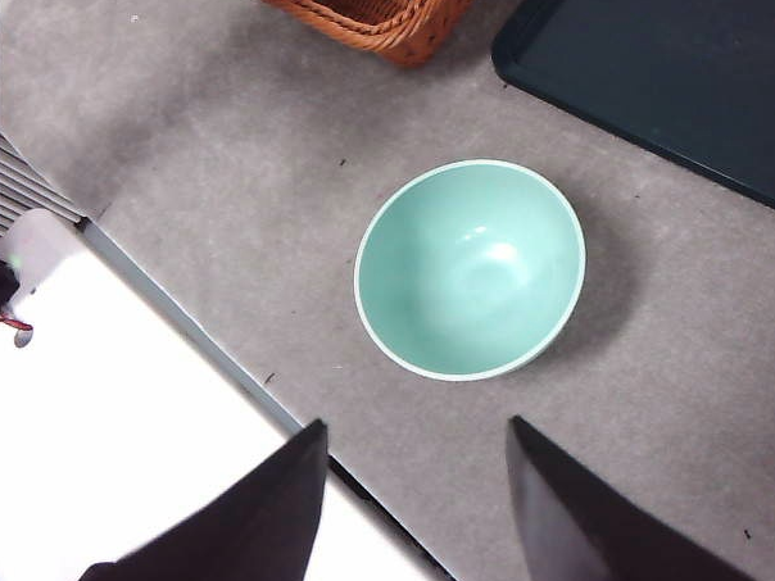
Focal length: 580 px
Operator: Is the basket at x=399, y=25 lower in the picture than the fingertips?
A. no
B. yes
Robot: A. no
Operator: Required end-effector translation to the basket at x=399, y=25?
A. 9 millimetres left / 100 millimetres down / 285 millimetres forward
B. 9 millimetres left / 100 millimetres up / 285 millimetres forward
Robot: B. 9 millimetres left / 100 millimetres up / 285 millimetres forward
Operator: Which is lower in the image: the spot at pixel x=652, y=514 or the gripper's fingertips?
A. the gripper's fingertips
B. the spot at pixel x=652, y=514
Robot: B. the spot at pixel x=652, y=514
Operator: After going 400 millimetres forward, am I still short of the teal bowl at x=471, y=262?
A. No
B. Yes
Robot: A. No
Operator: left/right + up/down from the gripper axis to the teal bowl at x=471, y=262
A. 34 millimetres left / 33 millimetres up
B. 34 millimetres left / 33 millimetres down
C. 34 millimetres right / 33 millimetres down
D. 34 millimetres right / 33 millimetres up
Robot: C. 34 millimetres right / 33 millimetres down
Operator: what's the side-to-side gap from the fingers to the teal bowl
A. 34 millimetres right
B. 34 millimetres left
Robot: A. 34 millimetres right
